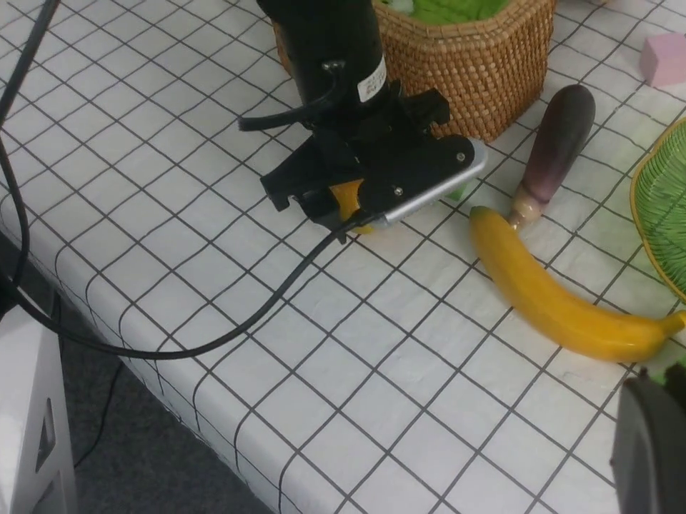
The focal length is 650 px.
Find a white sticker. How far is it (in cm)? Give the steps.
Pixel: (369, 86)
Endpoints: (359, 98), (385, 68)
Size in pixels = √((385 - 359)² + (98 - 68)²) = 40 px
True size ≈ 2.4 cm
Distance from the camera = focal length × true size / size in pixels = 650 × 2.4 / 40 = 39.0 cm
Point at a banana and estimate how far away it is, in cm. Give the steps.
Pixel: (611, 336)
Endpoints: (476, 251), (660, 348)
Size in pixels = √((660 - 476)² + (348 - 251)²) = 208 px
True size ≈ 15.6 cm
Distance from the camera = focal length × true size / size in pixels = 650 × 15.6 / 208 = 48.8 cm
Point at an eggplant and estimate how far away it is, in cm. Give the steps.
Pixel: (567, 123)
Endpoints: (530, 150), (571, 165)
Size in pixels = √((571 - 530)² + (165 - 150)²) = 44 px
True size ≈ 3.7 cm
Distance from the camera = focal length × true size / size in pixels = 650 × 3.7 / 44 = 54.7 cm
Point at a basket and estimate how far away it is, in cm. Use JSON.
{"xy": [477, 59], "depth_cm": 51.9}
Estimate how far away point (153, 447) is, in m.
1.261
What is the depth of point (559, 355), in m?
0.486
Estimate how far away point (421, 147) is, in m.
0.411
